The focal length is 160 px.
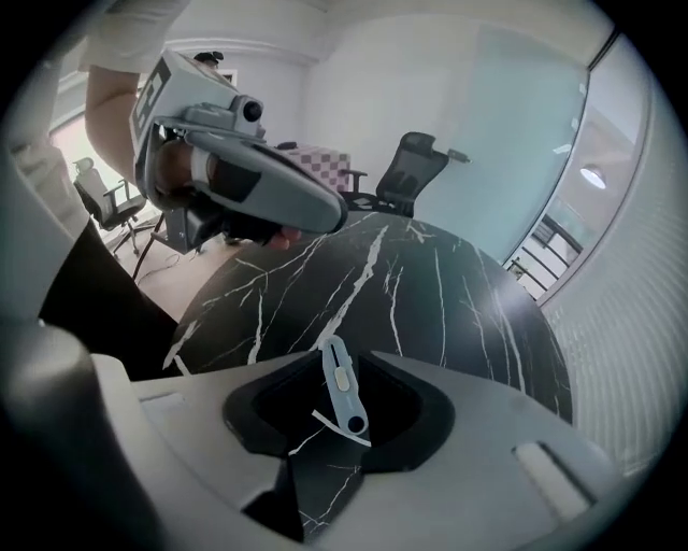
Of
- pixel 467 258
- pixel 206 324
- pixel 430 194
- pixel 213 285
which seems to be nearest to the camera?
pixel 206 324

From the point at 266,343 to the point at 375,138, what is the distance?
6.561 ft

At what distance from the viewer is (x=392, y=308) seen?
23.7 centimetres

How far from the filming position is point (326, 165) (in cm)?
113.4

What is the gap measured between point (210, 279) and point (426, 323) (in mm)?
353

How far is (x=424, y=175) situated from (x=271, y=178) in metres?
1.38

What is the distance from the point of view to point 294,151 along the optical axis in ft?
3.36

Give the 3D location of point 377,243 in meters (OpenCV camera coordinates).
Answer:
(0.076, -0.064, 0.354)

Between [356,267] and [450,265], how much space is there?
0.774 ft

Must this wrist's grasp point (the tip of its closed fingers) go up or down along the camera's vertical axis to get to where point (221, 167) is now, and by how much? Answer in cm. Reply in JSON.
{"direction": "up", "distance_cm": 10.8}

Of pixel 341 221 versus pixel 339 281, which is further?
pixel 339 281

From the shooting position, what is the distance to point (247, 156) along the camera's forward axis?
2.54 inches

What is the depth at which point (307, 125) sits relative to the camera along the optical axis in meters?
1.86

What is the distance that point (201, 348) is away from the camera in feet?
0.50

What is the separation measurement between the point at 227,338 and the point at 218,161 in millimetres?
192

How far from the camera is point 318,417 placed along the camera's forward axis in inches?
5.30

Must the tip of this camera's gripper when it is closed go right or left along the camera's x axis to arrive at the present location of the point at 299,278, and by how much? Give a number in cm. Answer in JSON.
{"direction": "left", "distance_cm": 6.4}

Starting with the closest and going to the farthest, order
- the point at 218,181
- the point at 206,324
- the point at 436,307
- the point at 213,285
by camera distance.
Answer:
the point at 218,181 < the point at 206,324 < the point at 213,285 < the point at 436,307

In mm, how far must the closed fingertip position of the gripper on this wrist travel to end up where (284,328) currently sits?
111

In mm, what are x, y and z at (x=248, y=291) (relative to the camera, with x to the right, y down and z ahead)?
(-142, 28, 222)

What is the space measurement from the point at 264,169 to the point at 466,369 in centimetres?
30.1

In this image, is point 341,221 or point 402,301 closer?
point 341,221

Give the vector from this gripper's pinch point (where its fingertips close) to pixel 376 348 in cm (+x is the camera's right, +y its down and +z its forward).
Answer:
(4.8, 4.3, 8.5)

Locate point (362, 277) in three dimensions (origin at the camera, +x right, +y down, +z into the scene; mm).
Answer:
(32, 8, 274)

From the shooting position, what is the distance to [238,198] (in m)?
0.07

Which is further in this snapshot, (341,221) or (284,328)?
(284,328)

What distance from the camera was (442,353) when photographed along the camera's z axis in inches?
7.55
